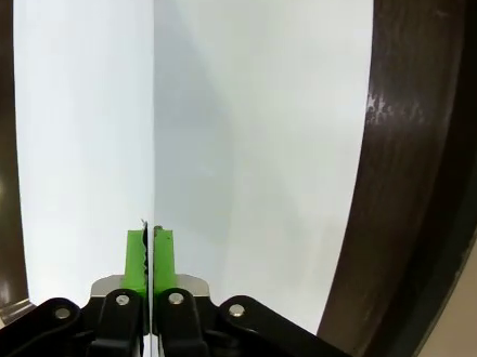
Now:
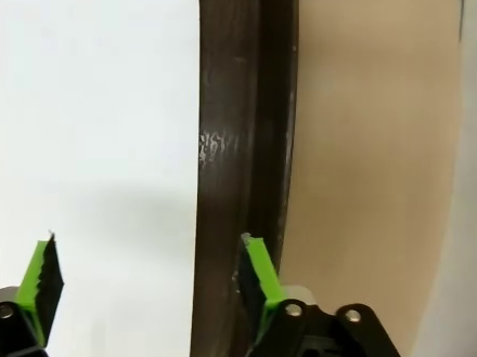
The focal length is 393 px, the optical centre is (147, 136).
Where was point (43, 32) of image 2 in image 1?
out of view
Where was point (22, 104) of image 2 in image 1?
[149, 43]
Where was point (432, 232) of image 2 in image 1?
out of view
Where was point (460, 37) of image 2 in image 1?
out of view
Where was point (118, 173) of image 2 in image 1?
[266, 146]
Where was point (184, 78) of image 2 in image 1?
[368, 29]
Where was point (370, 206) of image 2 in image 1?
out of view
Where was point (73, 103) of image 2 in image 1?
[215, 47]
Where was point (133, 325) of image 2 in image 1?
hidden
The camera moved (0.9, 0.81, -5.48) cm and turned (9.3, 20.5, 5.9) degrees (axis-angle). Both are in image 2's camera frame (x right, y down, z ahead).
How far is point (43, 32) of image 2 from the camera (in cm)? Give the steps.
Same point in image 1: out of view, so can't triangulate
Depth by eye ≈ 23.2 cm
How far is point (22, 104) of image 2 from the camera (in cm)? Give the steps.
Same point in image 1: (149, 43)
Lens distortion: too large to triangulate
Depth by eye ≈ 24.0 cm
